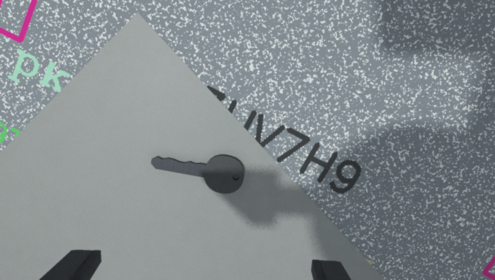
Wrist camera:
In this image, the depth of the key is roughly 232 millimeters.
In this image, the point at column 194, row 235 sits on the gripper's left.
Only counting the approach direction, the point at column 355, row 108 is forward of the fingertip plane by 103 millimeters.
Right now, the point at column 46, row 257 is 169 millimeters from the gripper tips.
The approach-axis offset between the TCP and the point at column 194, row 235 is 104 millimeters.
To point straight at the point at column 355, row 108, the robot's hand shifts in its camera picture up.
